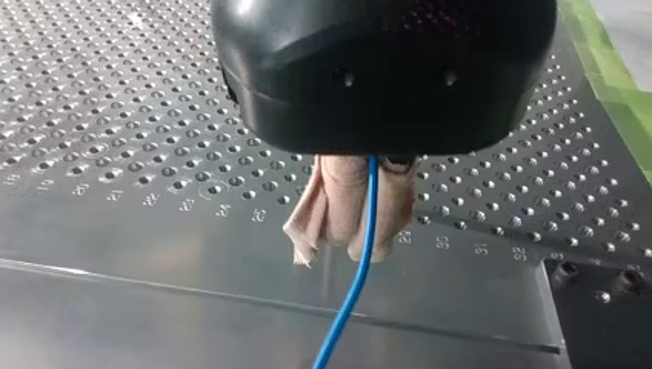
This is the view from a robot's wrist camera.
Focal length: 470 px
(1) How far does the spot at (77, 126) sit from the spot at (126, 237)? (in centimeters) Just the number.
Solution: 11.2
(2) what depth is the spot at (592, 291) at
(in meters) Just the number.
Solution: 0.224
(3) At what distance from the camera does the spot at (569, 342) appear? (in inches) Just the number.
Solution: 8.0
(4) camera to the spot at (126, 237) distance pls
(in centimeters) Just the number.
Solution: 23.5
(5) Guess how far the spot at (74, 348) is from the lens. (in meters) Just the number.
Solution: 0.189
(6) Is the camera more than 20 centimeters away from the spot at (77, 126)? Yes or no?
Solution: yes
